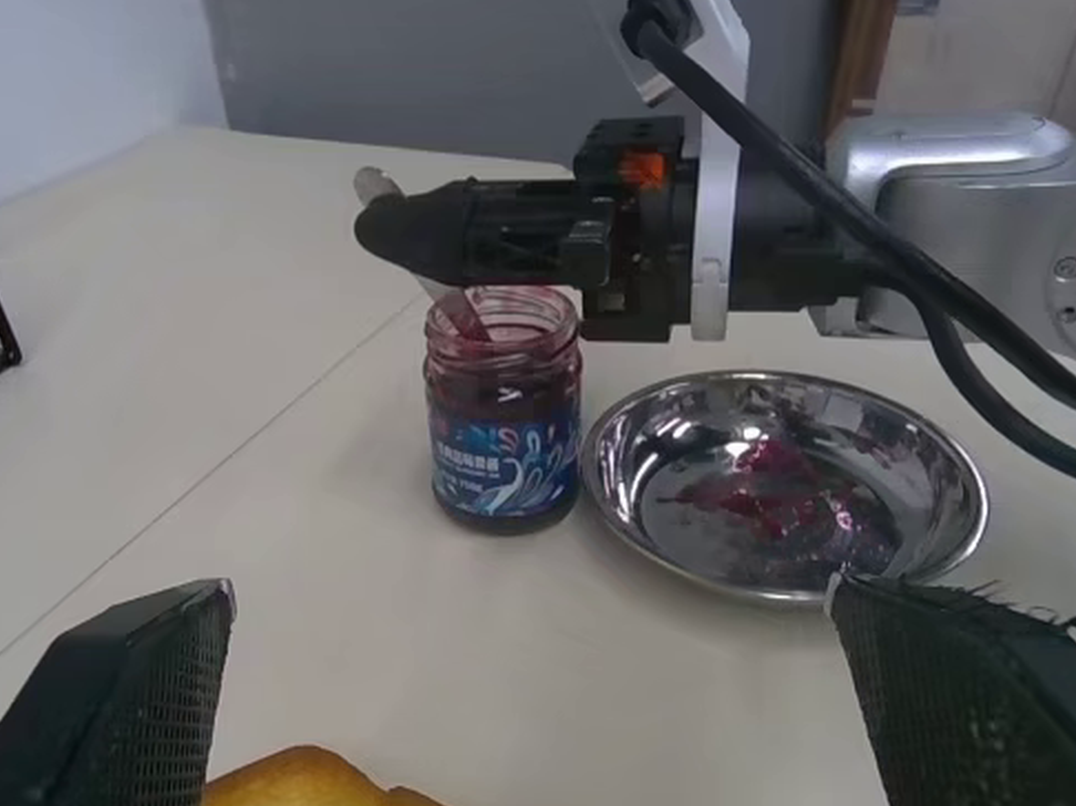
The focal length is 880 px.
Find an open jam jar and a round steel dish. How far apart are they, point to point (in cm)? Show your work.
Open jam jar: pixel (505, 406), depth ≈ 28.9 cm
Round steel dish: pixel (793, 448), depth ≈ 34.3 cm
Gap across the image ≈ 11.6 cm
Depth gap = 34.3 − 28.9 = 5.4 cm
Distance = √(gap across the image² + depth gap²) = √(11.6² + 5.4²) = 12.8 cm
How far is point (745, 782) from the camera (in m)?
0.243
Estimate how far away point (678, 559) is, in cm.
28.6
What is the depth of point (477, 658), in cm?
28.6
